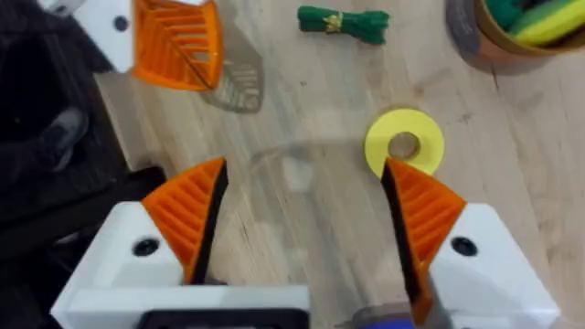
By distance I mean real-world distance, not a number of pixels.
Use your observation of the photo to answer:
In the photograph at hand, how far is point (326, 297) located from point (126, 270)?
355 mm

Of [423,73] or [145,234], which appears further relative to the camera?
[423,73]

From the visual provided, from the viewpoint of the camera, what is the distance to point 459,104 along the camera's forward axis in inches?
15.27

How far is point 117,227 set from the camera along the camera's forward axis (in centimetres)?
12.3

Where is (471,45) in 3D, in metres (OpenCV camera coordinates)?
(0.182, -0.120, 0.348)

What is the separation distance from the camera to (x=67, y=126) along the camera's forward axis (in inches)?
44.32

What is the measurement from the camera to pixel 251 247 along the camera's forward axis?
1.381 ft

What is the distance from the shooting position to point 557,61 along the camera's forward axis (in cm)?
37.7

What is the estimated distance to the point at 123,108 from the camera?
1.357 ft

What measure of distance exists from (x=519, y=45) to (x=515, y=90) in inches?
4.58

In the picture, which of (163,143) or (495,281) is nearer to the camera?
(495,281)

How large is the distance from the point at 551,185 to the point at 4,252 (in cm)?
52.4

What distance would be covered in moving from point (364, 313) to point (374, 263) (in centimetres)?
6.6

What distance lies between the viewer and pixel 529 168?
0.390m

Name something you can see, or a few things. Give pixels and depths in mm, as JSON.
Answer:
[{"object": "vegetable", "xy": [345, 22], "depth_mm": 366}, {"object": "white holder", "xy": [108, 21], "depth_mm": 225}]

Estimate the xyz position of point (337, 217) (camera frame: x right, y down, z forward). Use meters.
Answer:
(0.051, 0.071, 0.410)

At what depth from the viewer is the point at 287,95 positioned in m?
0.399

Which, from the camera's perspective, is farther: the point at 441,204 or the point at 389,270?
the point at 389,270
